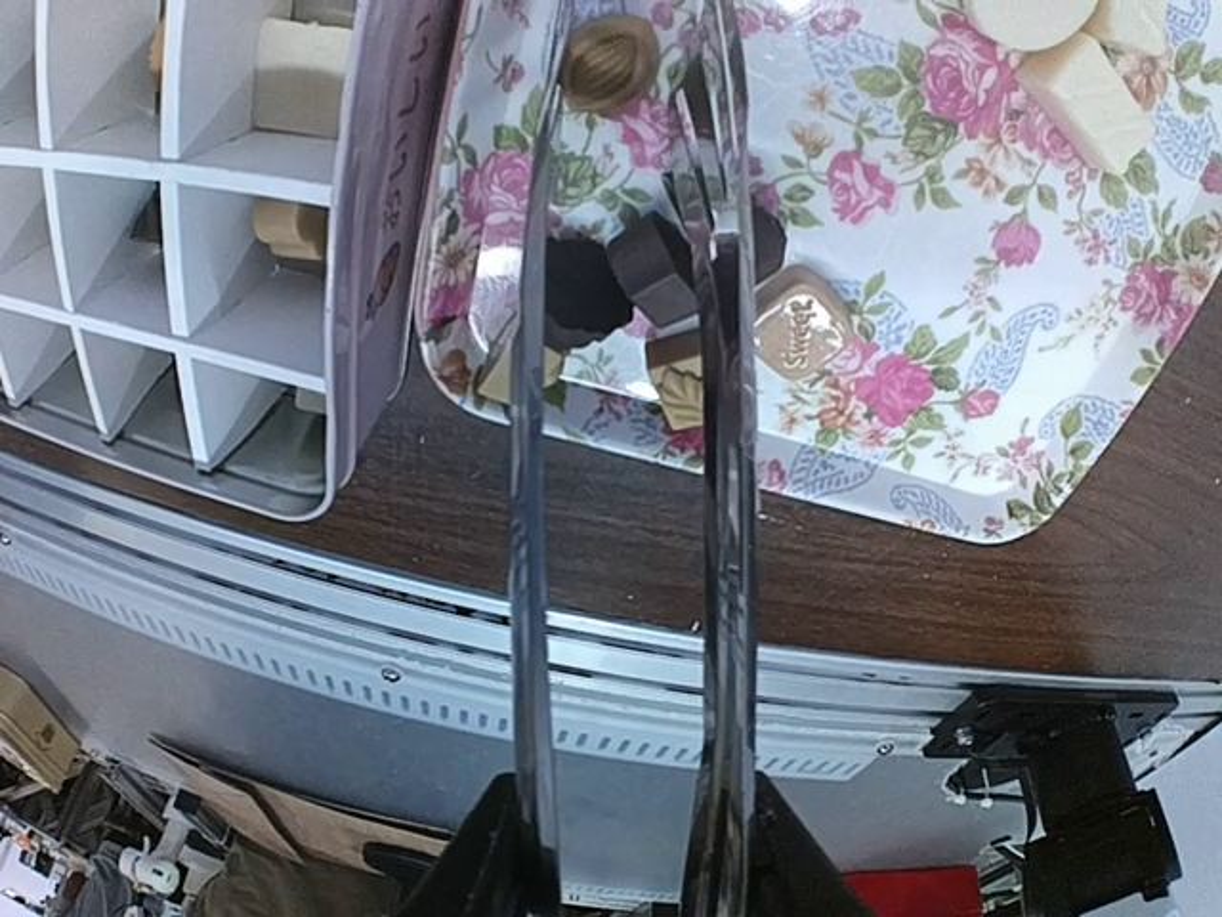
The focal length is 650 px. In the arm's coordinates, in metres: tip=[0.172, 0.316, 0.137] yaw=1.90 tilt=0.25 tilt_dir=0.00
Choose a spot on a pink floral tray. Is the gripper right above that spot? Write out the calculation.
Pink floral tray: pixel (1020, 285)
Going straight down, the gripper lands at: (658, 416)
Gap right in the image ≈ 0.103 m
Gap up in the image ≈ 0.040 m
Image right, in the arm's axes = (cos(yaw), sin(yaw)) = (cos(1.90), sin(1.90)) = (-0.323, 0.946)
Image up, in the arm's axes = (-sin(yaw), cos(yaw)) = (-0.946, -0.323)
Move = gap right · image right + gap up · image up = 0.103 · (-0.323, 0.946) + 0.040 · (-0.946, -0.323) = (-0.071, 0.085) m
Target = tip + move = (0.172, 0.316) + (-0.071, 0.085) = (0.101, 0.401) m
Length of the move = √((-0.071)² + 0.085²) = 0.111 m
Lined up (within 0.02 m)? 0.111 ≥ 0.02, so no
